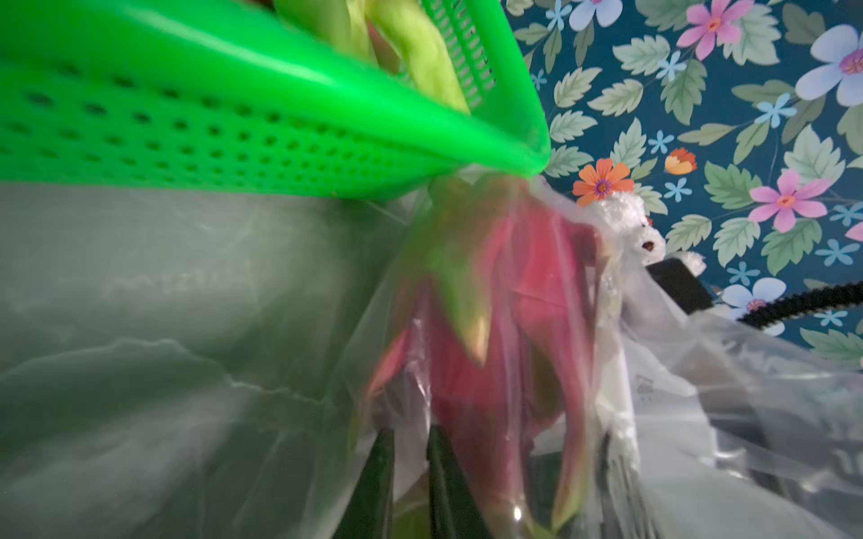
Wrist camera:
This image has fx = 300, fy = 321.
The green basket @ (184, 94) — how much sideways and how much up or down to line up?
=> Move 53 millimeters left and 91 millimeters up.
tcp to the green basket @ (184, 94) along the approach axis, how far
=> 16 millimeters more.
